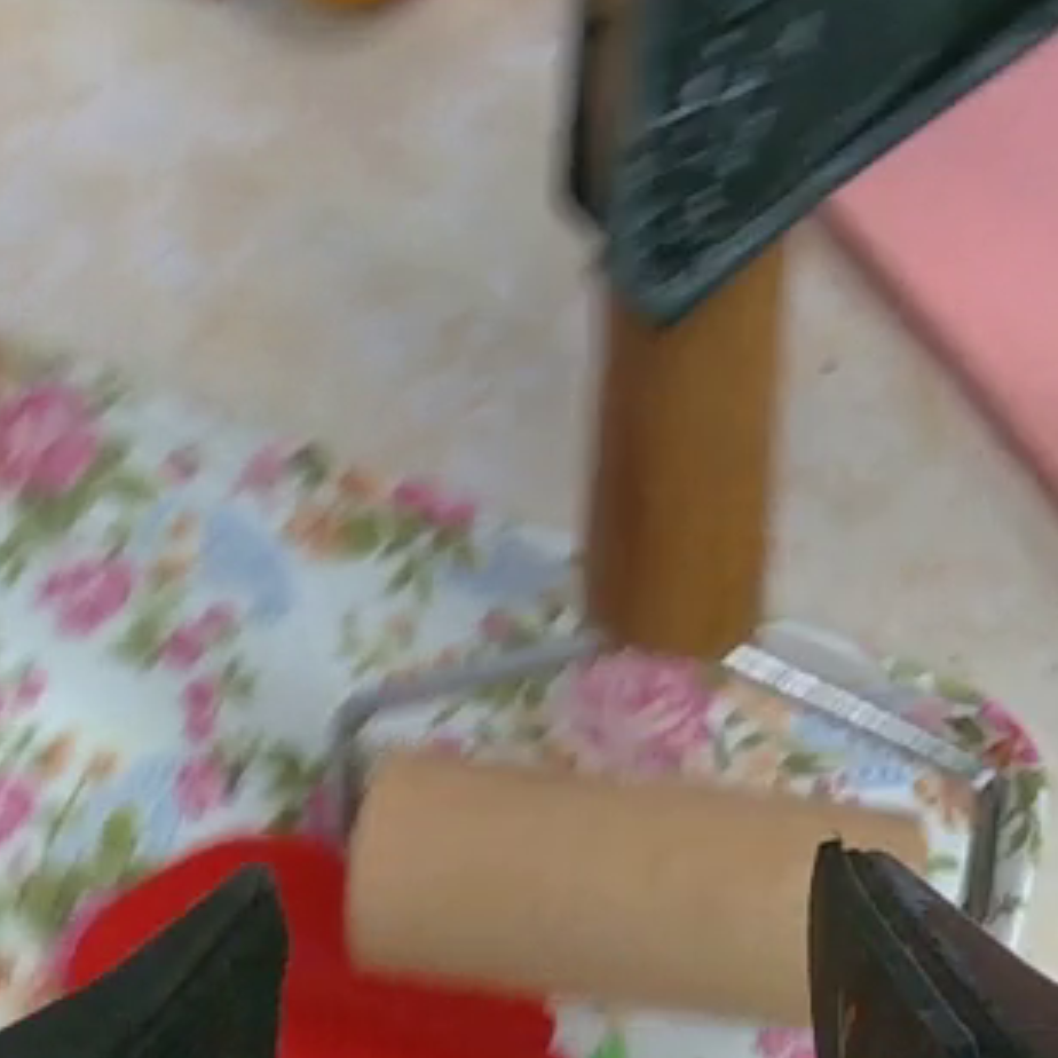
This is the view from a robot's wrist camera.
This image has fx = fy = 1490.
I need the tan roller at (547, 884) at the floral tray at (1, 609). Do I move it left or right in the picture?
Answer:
left
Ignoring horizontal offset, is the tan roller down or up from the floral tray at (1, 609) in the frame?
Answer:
down
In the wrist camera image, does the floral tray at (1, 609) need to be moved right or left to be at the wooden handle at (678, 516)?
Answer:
right
